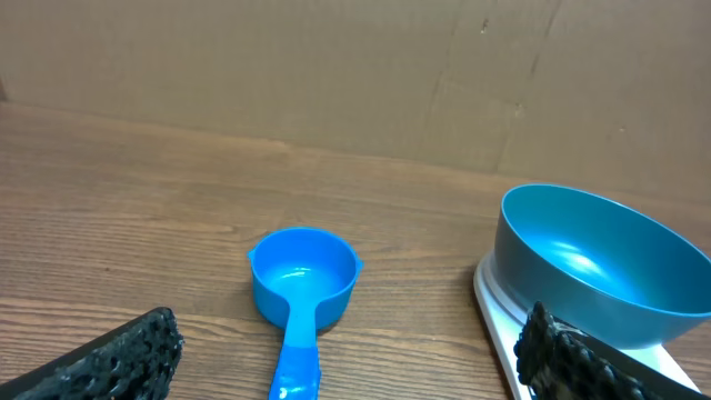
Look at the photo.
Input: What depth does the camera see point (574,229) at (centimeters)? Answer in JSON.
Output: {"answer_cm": 37.3}
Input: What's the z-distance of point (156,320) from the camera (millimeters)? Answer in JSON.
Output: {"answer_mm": 86}
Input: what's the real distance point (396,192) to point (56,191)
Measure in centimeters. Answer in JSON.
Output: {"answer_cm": 40.8}
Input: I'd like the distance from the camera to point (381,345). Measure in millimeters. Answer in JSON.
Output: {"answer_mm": 293}
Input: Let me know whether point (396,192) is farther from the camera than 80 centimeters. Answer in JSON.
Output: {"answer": false}
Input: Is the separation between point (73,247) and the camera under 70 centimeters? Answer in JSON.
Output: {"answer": true}
